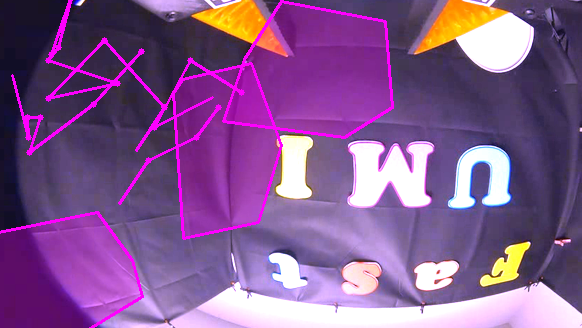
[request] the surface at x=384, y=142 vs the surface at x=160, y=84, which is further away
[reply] surface at x=384, y=142
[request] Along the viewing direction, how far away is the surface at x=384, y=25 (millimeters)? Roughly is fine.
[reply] 829
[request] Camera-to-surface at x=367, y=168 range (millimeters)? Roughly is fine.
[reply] 936
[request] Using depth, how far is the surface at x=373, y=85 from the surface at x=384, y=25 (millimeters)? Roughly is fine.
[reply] 388
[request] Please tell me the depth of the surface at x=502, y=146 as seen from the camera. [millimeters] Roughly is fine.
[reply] 708
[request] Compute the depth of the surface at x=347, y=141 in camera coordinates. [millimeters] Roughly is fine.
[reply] 945
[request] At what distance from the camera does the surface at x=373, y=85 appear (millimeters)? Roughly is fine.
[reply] 883
